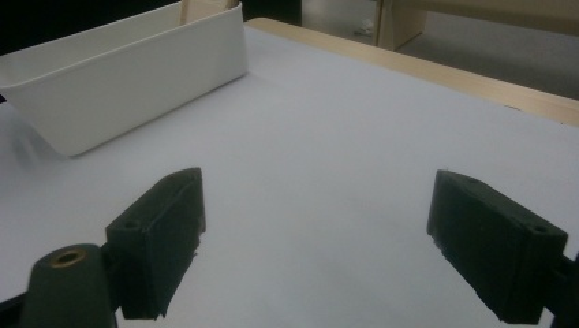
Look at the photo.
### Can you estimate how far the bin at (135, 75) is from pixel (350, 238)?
Going straight from pixel (350, 238) to the bin at (135, 75) covers 28.4 centimeters.

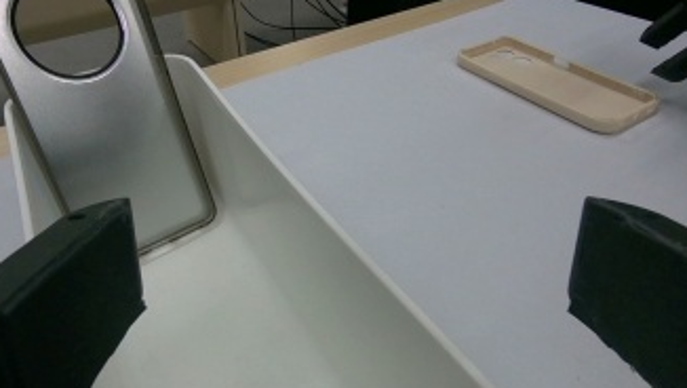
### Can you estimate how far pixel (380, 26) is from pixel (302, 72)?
Going straight from pixel (302, 72) to pixel (380, 26) covers 19.9 centimeters.

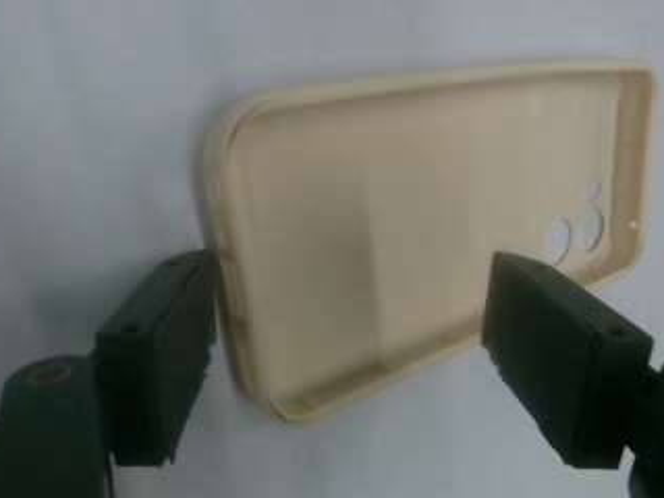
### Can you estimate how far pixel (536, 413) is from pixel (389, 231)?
Going straight from pixel (389, 231) to pixel (536, 413) covers 6.3 centimeters.

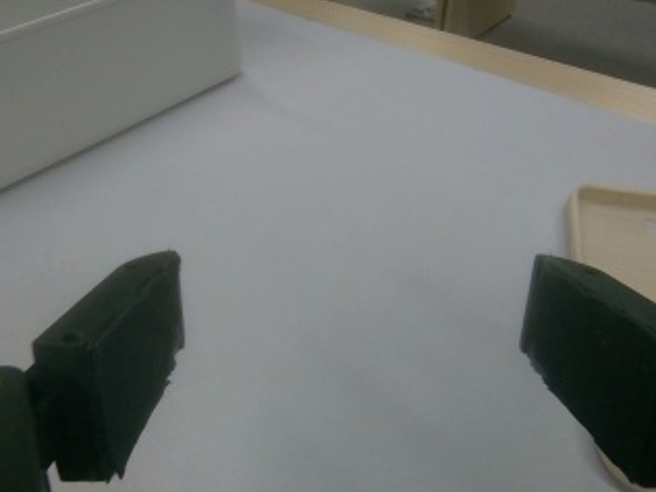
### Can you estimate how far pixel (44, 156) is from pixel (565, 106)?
Going straight from pixel (565, 106) to pixel (44, 156) covers 38.2 centimeters.

